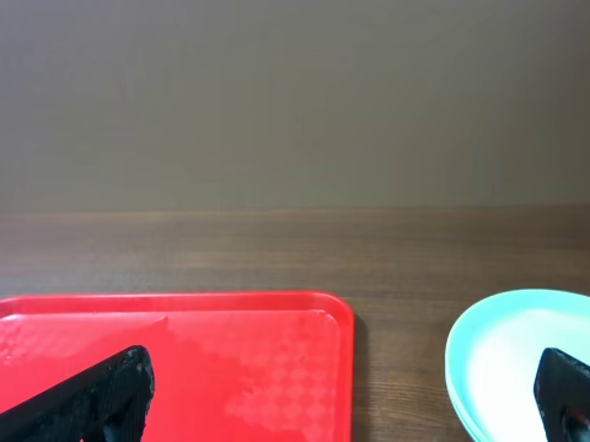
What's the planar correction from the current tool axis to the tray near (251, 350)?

It's 84 mm to the left and 183 mm down.

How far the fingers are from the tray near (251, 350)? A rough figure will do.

Around 285 mm to the tray near (251, 350).

